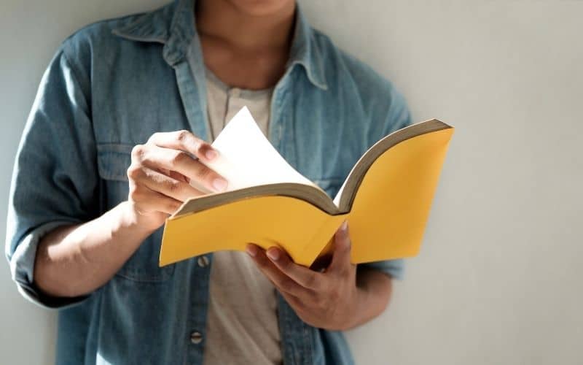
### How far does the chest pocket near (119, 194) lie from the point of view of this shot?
125.0 centimetres.

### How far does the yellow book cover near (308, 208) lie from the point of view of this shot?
101.8 centimetres.

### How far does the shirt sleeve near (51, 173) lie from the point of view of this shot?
122.7 centimetres.

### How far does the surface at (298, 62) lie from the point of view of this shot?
131.0 centimetres.

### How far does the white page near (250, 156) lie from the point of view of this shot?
105.5 centimetres.

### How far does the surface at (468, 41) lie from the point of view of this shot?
142.8 centimetres.

